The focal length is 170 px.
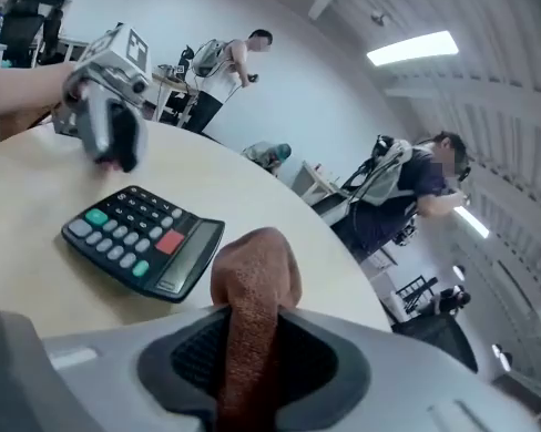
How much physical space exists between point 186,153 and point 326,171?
3.396 meters

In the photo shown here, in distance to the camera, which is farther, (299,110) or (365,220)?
(299,110)

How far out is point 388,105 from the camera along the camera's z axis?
2617mm

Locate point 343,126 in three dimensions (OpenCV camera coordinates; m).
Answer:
(1.398, -1.699, 2.889)

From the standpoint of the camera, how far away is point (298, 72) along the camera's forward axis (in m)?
2.340

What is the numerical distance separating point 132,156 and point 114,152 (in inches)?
1.09

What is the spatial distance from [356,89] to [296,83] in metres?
1.117

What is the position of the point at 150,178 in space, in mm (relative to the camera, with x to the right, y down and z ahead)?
(-202, -65, 240)

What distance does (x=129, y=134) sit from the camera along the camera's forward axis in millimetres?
164

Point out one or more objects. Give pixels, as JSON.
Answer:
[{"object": "cloth", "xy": [256, 271]}, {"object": "calculator", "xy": [140, 238]}]

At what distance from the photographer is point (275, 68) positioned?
2.287m

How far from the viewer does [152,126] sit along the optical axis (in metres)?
0.357

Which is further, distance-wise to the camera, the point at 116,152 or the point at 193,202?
the point at 193,202

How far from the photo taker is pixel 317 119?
2.804 metres

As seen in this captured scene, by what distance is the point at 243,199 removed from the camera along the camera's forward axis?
39.4 cm

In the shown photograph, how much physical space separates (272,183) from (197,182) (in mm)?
340

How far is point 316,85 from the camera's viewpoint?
2473 millimetres

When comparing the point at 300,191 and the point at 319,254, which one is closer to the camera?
the point at 319,254
